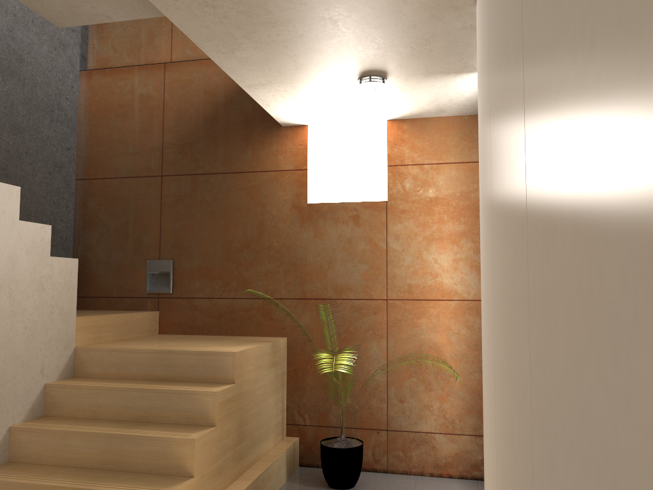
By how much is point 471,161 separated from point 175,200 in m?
2.29

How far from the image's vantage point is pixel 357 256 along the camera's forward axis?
4130 millimetres

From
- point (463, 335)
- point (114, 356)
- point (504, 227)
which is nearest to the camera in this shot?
point (504, 227)

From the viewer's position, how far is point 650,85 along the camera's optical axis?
0.30 metres

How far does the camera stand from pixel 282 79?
336 cm

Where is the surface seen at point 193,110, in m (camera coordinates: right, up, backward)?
(-1.06, 1.07, -4.51)

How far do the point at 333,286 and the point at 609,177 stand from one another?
3788 mm

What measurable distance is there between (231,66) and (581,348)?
2.99 metres

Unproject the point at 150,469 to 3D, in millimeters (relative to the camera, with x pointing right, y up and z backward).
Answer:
(-856, -1092, -2754)

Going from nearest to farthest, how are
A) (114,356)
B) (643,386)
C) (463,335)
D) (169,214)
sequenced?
(643,386), (114,356), (463,335), (169,214)

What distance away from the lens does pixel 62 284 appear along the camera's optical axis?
3357 mm

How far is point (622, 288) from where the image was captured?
0.36m

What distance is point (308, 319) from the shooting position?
13.7 ft

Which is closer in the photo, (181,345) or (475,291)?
(181,345)

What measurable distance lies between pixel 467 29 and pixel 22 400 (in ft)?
9.80

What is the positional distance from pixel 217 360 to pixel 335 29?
190 cm

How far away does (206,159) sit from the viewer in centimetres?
446

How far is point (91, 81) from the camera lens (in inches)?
187

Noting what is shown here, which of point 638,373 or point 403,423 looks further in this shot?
point 403,423

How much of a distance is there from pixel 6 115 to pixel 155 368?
85.3 inches

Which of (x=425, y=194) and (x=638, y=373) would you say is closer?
(x=638, y=373)

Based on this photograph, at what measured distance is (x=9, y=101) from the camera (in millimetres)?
4027

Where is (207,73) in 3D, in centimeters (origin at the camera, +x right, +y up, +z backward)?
(-95, 137, -451)
